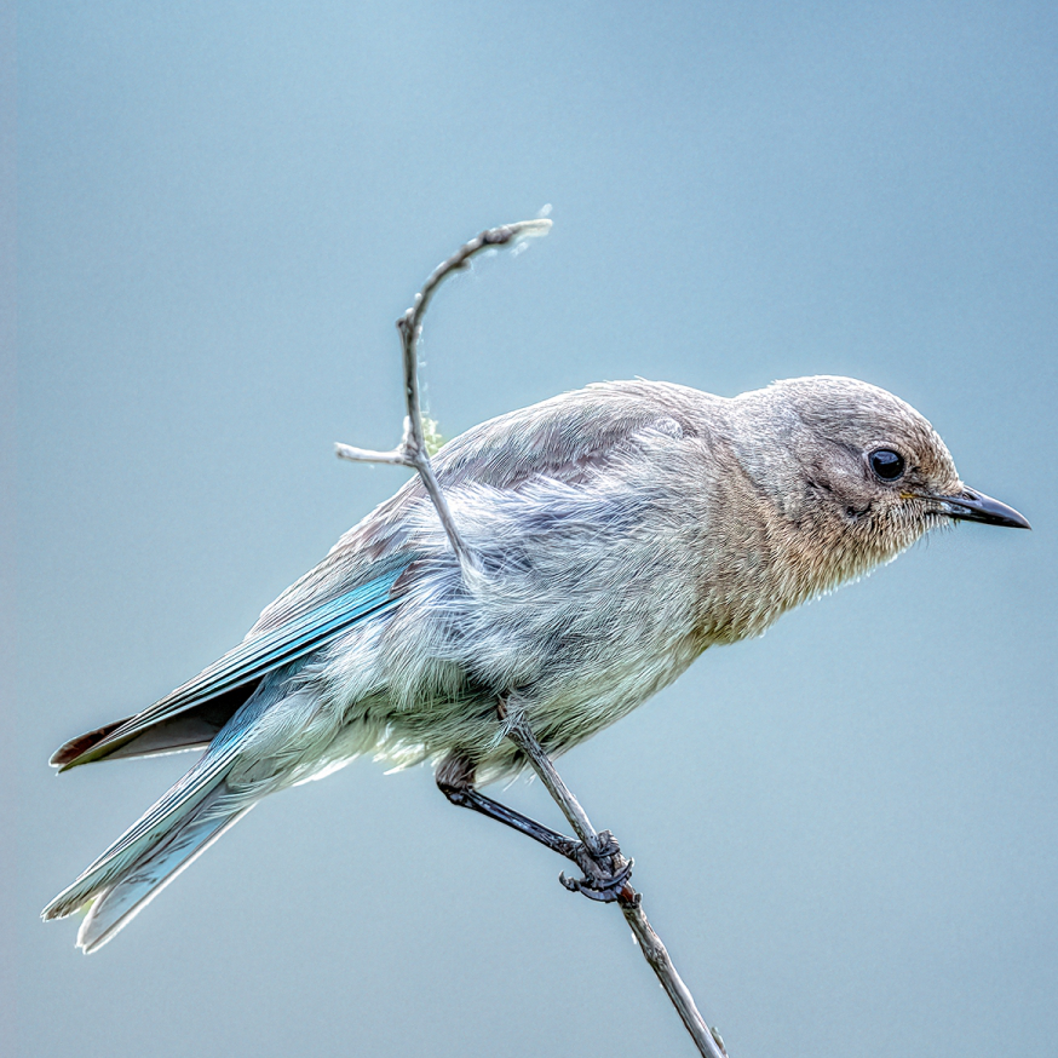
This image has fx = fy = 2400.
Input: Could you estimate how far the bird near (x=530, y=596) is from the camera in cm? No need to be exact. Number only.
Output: 36
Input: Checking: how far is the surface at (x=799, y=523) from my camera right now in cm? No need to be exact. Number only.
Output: 39
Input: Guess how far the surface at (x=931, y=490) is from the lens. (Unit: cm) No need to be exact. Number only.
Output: 40
